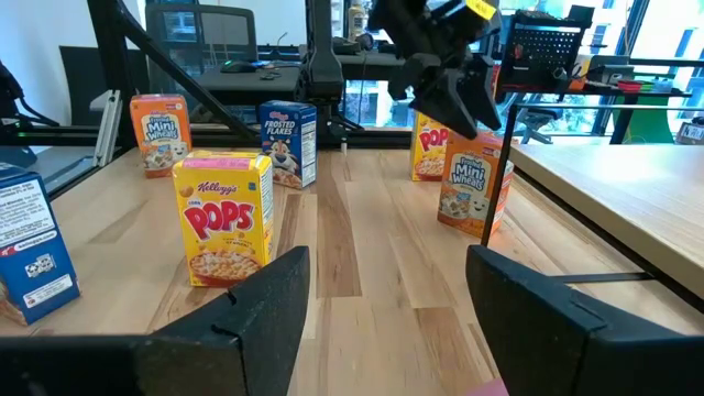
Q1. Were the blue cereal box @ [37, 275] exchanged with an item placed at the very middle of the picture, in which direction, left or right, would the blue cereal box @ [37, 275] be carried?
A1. Right

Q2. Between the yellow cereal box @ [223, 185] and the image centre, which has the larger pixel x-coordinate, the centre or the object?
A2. The centre

